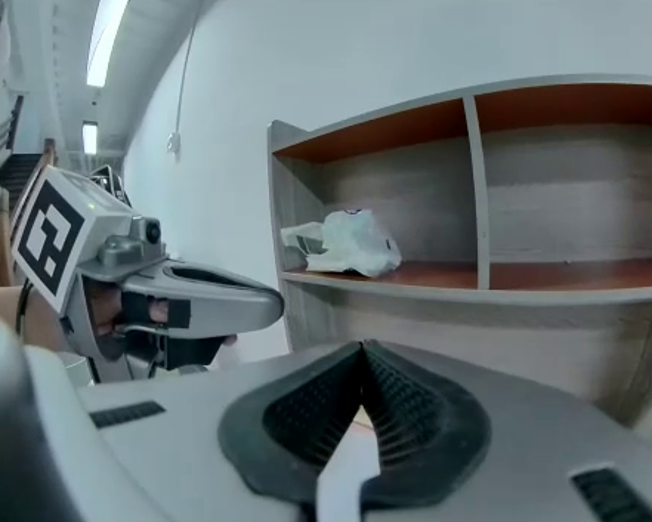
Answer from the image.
The actual distance between point (532, 89) and point (507, 206) is close to 17 centimeters.
Point (361, 136) appears at a camera distance of 29 centimeters.
The estimated depth of point (272, 113) from the camera is 53 centimeters.
The z-distance from the camera to point (371, 345) is 11 centimeters.
The distance of point (371, 345) from point (425, 105) is about 24 centimeters.
Relative to the camera, point (507, 206) sits at a depth of 25 centimeters.
The range offset of point (308, 141) beyond point (425, 105) is 12 centimeters.
